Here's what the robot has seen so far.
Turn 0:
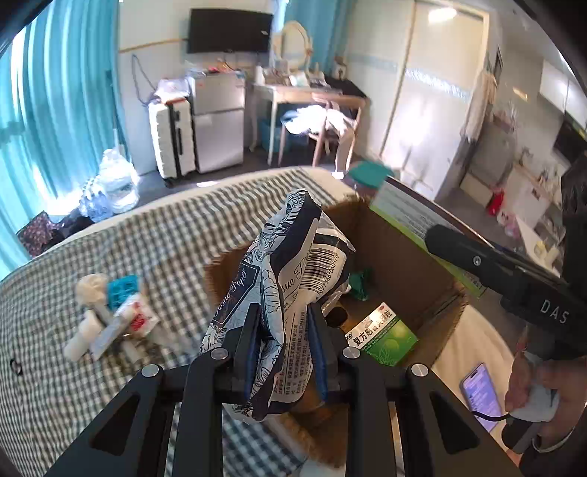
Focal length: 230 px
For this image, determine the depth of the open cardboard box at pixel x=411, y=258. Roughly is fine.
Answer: 308 mm.
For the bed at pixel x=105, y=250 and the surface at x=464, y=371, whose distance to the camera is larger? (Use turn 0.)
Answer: The bed at pixel x=105, y=250.
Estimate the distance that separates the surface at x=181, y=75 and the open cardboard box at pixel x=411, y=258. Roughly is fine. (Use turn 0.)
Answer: 2003 mm.
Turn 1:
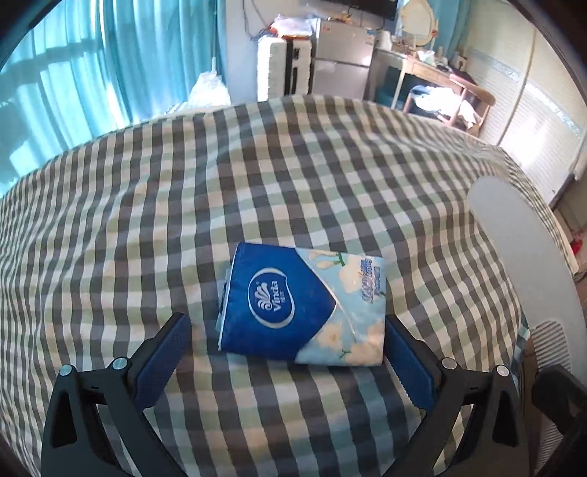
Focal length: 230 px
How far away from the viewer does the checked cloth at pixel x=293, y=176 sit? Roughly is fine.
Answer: 147 mm.
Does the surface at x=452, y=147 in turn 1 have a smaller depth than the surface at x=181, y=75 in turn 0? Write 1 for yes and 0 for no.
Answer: 1
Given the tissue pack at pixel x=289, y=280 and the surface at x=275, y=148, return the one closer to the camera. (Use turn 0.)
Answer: The tissue pack at pixel x=289, y=280.
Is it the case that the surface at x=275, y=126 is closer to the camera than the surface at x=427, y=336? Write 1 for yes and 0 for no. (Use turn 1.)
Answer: 0
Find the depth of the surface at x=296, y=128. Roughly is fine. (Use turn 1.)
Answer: 154 mm.
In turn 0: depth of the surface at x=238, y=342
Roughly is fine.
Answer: 78 mm.
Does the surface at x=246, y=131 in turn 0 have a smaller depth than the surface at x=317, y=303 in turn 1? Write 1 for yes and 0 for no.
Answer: 0
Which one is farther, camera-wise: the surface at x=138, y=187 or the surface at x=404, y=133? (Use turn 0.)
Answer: The surface at x=404, y=133.
